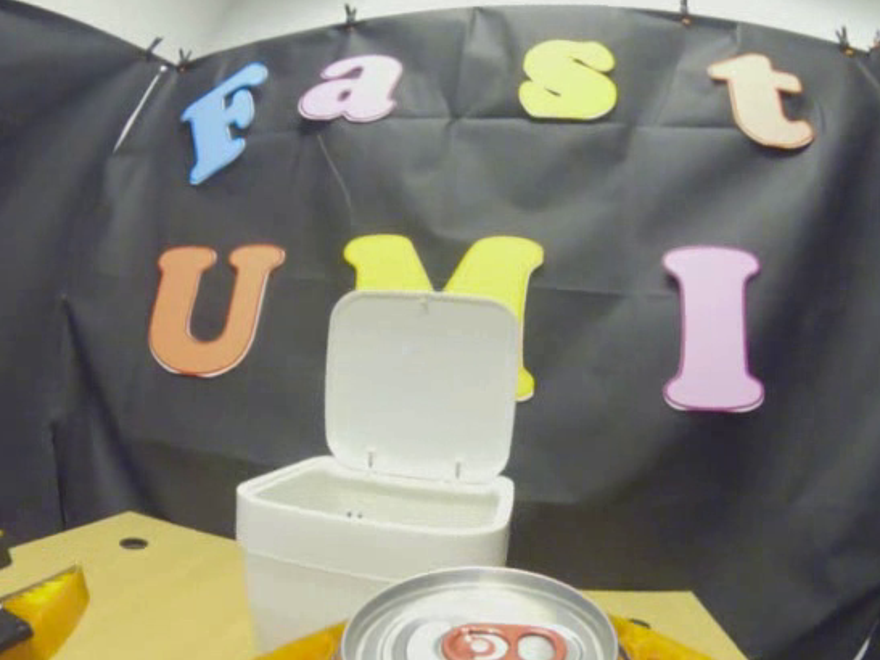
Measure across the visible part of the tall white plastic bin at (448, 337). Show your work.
Physical size ~ 21.1 cm
Edge pixels: (285, 468), (506, 478)
Size in the image = sqrt((506 - 285)**2 + (478 - 468)**2) = 221 px
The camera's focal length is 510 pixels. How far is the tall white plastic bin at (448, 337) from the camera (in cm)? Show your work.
Distance from the camera = focal length * physical size / size in the image = 510 * 21.1 / 221 = 48.7 cm
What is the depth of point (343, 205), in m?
0.878
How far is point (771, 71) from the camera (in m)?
0.693
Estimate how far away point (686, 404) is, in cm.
74.6
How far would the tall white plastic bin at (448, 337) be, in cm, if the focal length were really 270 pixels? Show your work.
Distance from the camera = focal length * physical size / size in the image = 270 * 21.1 / 221 = 25.8 cm
